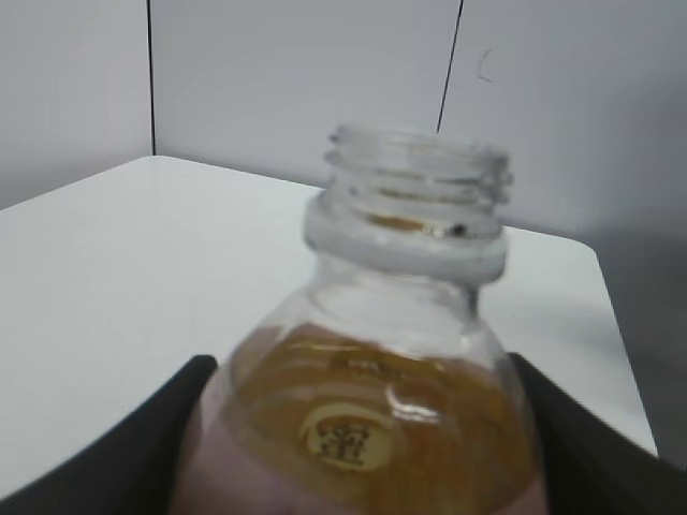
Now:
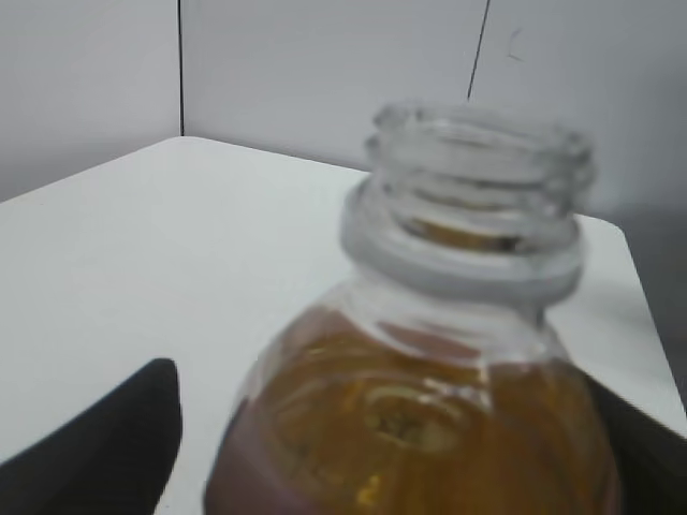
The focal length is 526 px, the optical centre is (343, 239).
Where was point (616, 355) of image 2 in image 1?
[586, 381]
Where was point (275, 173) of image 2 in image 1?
[247, 193]
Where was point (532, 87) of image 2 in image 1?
[504, 109]
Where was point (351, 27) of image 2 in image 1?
[324, 48]
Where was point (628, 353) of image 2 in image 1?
[598, 379]
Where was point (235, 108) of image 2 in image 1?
[208, 128]
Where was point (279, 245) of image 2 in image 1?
[247, 268]
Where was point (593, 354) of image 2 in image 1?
[562, 380]
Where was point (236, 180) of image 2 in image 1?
[206, 201]
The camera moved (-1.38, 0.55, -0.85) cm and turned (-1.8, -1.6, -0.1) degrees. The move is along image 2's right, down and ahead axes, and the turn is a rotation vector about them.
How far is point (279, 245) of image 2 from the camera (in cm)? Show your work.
Same point in image 1: (247, 268)
Lens distortion: small
Without the rotation = (247, 268) rotated by (1.8, 1.6, 0.1) degrees = (262, 251)
Shift in x = 262 - 279 = -17 px
Pixels from centre = 262 - 343 = -81 px
Depth = (focal length * move right - pixels from centre * move ahead) / shift = (526 * (-1.38) - (-81) * (-0.85)) / (-17) = (-725.88 - 68.85) / (-17) = -794.73 / (-17) = 46.7 cm
